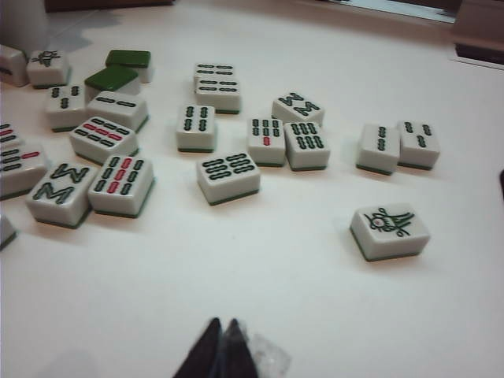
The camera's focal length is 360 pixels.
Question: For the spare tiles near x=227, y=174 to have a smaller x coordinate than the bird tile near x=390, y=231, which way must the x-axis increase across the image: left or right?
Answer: right

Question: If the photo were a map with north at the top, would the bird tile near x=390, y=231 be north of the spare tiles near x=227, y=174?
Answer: no

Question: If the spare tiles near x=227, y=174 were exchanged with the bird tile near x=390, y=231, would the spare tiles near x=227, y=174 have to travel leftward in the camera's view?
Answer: no

